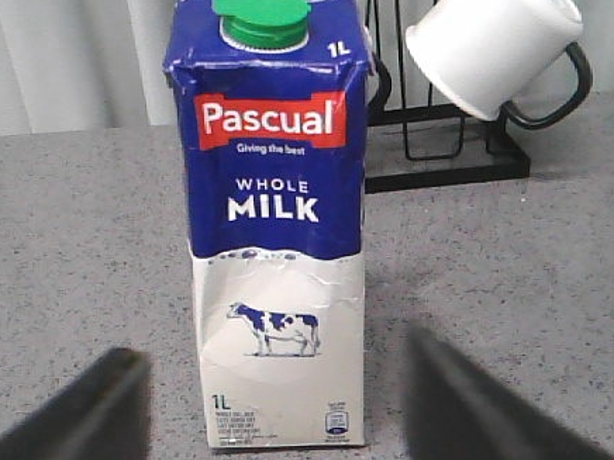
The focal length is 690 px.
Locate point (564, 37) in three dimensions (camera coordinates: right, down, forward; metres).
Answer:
(0.167, -0.125, 0.461)

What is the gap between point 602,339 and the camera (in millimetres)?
388

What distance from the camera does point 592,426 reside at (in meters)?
0.337

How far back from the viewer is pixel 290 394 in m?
0.309

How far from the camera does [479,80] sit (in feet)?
1.568

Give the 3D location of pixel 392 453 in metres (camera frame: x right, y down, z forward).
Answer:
(0.040, 0.106, 0.329)

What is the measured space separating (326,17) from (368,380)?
0.194 metres

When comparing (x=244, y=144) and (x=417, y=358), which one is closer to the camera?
(x=417, y=358)

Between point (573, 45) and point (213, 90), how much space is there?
31.8 centimetres

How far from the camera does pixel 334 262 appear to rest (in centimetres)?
27.3

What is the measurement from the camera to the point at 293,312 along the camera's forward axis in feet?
0.938

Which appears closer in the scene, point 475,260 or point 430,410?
point 430,410

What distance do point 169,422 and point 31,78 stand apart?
454 millimetres

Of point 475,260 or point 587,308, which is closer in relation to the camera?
point 587,308

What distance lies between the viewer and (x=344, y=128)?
0.808 ft

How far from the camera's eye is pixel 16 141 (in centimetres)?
68.1

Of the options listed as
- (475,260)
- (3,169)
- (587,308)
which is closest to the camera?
(587,308)

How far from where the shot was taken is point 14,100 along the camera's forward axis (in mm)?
696

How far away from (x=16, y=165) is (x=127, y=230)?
0.602ft

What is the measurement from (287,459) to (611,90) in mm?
524

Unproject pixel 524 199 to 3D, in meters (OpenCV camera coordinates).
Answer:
(0.161, -0.023, 0.521)

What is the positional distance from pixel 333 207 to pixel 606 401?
188mm

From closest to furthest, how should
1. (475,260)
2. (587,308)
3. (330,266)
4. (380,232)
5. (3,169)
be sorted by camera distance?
(330,266) → (587,308) → (475,260) → (380,232) → (3,169)
